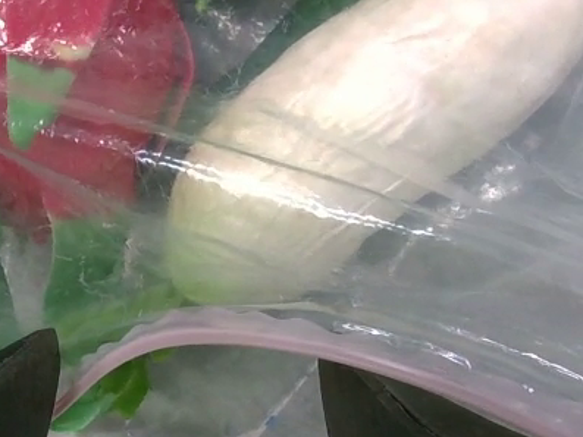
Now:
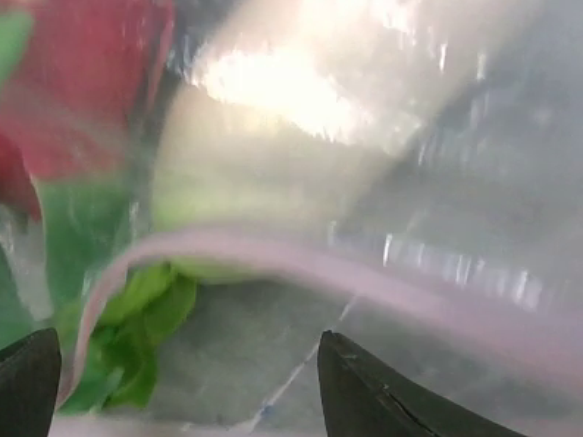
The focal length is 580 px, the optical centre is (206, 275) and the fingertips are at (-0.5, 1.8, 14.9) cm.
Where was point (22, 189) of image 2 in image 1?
[34, 220]
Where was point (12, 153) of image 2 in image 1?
[30, 188]
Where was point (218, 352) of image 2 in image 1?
[224, 365]
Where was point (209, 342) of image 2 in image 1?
[215, 356]
